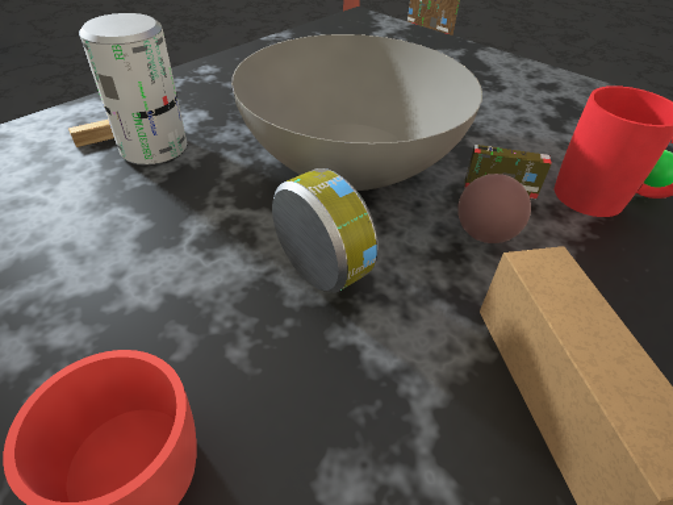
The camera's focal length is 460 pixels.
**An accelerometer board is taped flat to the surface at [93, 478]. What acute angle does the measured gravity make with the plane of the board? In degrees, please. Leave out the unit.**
90

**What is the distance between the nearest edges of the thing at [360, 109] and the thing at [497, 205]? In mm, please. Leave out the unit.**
32

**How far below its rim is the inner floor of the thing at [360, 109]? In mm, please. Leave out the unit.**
78

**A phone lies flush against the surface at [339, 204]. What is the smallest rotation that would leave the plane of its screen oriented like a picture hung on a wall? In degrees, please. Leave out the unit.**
63

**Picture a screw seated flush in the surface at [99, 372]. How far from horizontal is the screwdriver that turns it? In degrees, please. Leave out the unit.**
1

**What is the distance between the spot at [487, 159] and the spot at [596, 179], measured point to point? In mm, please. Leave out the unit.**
92

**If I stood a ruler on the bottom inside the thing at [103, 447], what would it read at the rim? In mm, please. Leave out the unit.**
49

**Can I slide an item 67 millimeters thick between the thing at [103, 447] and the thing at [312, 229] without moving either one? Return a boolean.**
true

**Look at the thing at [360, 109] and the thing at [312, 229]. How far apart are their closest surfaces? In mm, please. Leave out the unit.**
20

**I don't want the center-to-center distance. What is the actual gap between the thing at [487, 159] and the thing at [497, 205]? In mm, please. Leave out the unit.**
36

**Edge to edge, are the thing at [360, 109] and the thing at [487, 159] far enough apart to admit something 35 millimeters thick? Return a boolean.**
false

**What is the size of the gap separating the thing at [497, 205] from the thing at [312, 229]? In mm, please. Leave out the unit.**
94

